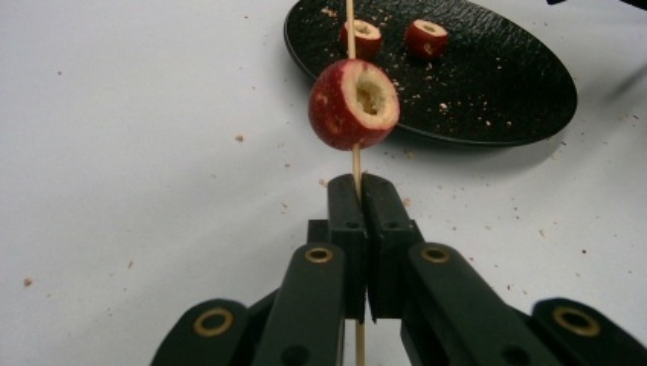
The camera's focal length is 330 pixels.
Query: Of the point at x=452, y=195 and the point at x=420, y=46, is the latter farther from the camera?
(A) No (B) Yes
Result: (B)
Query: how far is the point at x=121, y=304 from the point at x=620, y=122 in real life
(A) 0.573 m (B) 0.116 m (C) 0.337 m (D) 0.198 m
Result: (C)
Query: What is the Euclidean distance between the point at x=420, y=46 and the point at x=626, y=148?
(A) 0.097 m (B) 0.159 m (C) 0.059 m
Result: (B)
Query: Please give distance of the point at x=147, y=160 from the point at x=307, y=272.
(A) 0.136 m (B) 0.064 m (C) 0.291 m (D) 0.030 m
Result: (A)
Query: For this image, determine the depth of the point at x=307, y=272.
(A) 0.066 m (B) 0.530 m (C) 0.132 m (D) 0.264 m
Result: (A)
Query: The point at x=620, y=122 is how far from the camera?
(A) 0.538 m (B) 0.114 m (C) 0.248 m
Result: (C)
